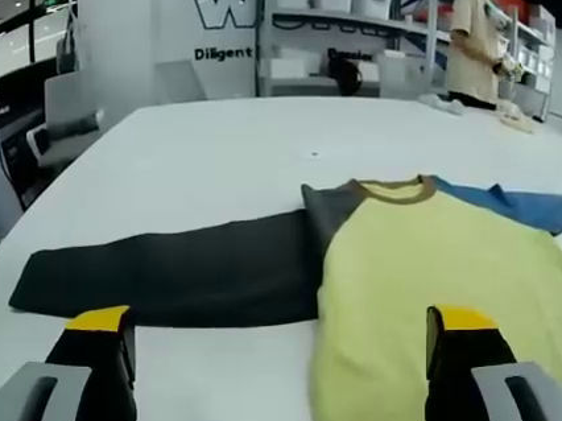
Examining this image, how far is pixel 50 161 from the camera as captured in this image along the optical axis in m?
1.349

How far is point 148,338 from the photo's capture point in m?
0.175

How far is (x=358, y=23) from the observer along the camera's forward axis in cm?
228.6

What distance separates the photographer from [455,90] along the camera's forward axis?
1189mm

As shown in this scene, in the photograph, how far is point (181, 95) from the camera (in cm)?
172.1

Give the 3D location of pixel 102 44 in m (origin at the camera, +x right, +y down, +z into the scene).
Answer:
(-1.482, -1.318, 1.645)

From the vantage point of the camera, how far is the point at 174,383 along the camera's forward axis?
148mm

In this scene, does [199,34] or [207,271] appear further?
[199,34]

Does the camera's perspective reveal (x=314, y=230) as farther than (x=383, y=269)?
Yes

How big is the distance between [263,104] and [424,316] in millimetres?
795

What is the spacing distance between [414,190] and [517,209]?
179 millimetres

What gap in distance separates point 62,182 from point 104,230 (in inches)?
8.45

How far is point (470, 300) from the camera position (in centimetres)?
19.4

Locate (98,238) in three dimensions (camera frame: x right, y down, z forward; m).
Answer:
(-0.205, 0.035, 0.267)

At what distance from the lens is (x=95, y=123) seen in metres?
1.493

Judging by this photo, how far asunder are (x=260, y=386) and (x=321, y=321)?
2.41 inches

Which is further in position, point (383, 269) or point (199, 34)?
point (199, 34)

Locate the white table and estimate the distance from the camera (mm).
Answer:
(211, 155), 471 mm
